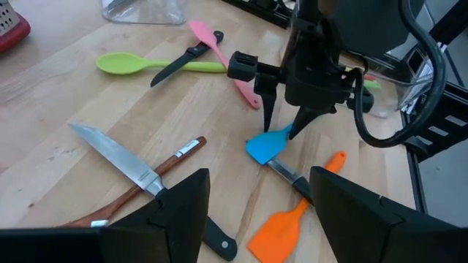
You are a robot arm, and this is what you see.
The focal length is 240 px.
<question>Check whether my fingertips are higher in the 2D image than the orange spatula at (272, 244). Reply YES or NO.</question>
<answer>YES.</answer>
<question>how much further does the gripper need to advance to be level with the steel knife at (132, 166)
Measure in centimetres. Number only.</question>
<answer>12.1</answer>
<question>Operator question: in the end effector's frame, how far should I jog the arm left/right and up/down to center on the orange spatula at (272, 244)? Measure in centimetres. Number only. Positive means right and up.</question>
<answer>2.8, -13.8</answer>
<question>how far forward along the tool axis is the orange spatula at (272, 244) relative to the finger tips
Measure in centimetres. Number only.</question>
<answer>9.6</answer>
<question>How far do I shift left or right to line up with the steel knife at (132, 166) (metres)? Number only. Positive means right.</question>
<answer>-0.118</answer>
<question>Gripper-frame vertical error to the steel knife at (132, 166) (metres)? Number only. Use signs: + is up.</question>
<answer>-0.060</answer>
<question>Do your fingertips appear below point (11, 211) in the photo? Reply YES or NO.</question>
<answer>NO.</answer>
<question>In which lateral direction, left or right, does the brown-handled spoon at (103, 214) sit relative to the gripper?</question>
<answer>left</answer>
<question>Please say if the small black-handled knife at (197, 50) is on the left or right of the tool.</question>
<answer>left</answer>
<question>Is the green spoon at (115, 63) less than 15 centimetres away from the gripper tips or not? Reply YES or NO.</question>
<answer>NO.</answer>
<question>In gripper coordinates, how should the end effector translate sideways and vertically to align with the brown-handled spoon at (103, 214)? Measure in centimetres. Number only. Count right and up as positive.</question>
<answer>-13.7, -9.3</answer>
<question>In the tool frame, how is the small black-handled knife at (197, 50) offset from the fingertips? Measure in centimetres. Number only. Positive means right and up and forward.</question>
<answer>-7.5, 5.1, 31.9</answer>
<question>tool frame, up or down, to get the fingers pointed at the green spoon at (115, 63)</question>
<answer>up</answer>
